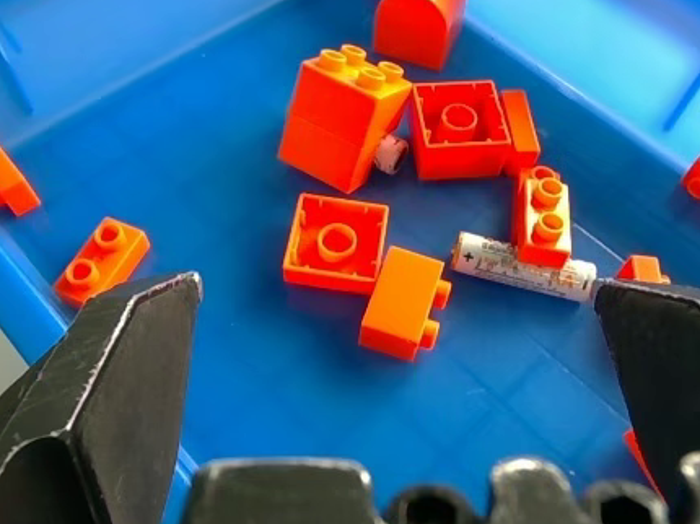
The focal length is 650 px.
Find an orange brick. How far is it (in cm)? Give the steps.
Position in the image: (399, 326)
Opposite edges: (390, 355), (424, 255)
Size in pixels = √((424 − 390)² + (355 − 255)²) = 106 px
Real size ≈ 3.3 cm
Depth = focal length × real size ÷ size in pixels = 650 × 3.3 ÷ 106 = 20.2 cm
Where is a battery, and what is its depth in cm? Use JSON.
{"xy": [482, 257], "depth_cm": 21.2}
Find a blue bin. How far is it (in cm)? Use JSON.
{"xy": [127, 52], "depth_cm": 24.1}
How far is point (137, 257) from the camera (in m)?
0.207
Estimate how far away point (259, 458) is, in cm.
19.0
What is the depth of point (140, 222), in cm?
22.5
